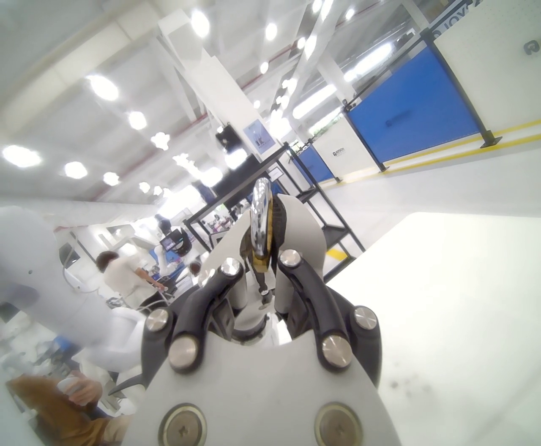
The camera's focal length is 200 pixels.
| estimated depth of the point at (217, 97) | 333.0 centimetres |
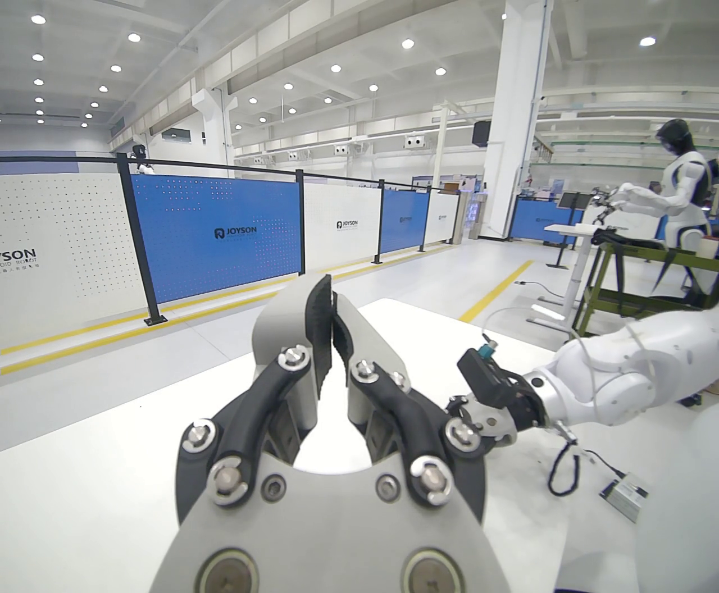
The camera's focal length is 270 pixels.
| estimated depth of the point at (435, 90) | 647.1 centimetres |
